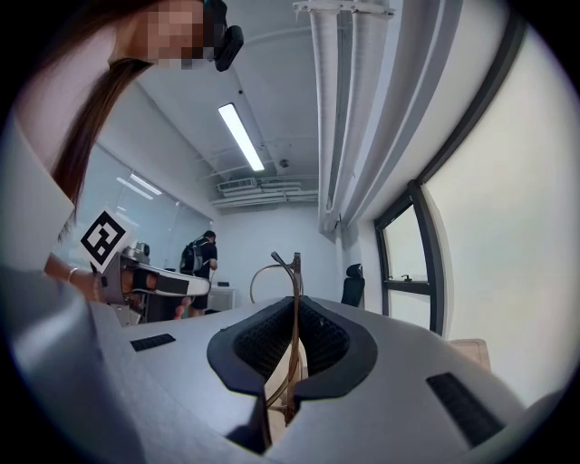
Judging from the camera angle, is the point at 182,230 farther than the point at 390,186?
Yes

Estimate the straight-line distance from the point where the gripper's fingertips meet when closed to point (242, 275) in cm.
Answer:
318.5

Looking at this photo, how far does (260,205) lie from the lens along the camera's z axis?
340.2 cm

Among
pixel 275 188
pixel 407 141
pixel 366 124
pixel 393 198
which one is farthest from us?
pixel 275 188

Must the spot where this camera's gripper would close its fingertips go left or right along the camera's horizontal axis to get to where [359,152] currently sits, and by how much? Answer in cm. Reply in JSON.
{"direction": "right", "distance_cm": 52.3}

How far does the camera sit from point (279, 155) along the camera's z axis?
2.50m

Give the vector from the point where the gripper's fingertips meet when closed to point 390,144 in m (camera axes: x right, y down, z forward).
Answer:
(0.736, -0.712, 0.716)

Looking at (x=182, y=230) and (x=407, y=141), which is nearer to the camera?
(x=407, y=141)

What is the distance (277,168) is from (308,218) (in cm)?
131.6

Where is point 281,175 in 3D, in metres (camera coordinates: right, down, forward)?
(-0.305, -1.255, 2.979)

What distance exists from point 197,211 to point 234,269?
1586 millimetres

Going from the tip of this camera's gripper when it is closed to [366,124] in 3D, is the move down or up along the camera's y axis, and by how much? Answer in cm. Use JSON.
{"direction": "up", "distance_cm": 75.5}

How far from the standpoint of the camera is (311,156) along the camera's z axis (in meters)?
2.50

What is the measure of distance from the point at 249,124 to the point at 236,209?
214.5 centimetres

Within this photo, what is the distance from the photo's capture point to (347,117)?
28.93 inches

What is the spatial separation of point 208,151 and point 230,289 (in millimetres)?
2965

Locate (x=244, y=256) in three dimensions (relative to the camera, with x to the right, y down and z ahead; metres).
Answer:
(-1.170, 0.590, 3.034)

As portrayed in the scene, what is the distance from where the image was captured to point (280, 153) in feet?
8.06

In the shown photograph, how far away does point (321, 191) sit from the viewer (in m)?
1.54

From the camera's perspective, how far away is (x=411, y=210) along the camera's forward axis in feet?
3.43

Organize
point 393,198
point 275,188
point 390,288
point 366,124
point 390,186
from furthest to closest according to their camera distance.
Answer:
point 275,188 > point 390,288 > point 393,198 > point 390,186 > point 366,124

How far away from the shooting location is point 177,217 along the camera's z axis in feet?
7.30

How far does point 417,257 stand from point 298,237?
88.79 inches

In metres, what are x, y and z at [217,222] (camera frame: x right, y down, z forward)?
(-2.065, -0.217, 3.399)

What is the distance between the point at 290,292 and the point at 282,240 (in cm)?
111.9

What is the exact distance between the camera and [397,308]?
48.37 inches
